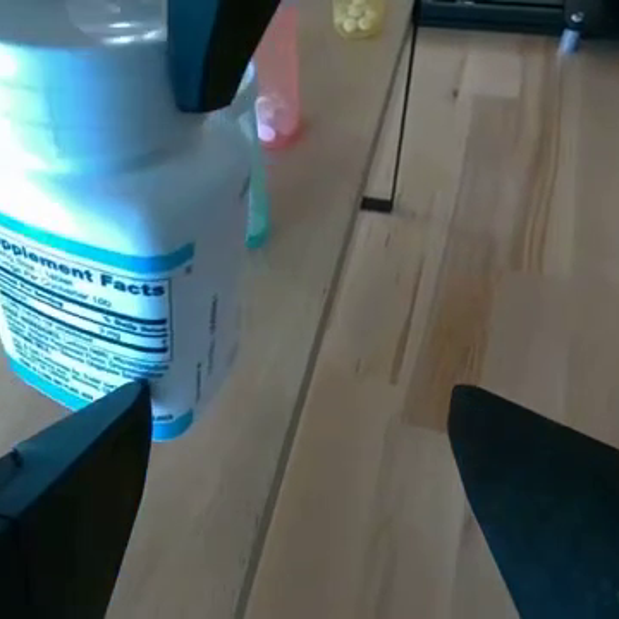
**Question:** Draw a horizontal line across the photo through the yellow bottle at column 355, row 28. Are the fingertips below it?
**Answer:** Yes.

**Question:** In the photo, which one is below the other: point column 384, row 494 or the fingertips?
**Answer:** Point column 384, row 494.

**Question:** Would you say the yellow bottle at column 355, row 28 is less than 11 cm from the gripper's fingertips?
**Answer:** No.

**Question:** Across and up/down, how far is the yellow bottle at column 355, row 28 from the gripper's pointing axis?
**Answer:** Right: 3.1 cm; up: 9.1 cm.

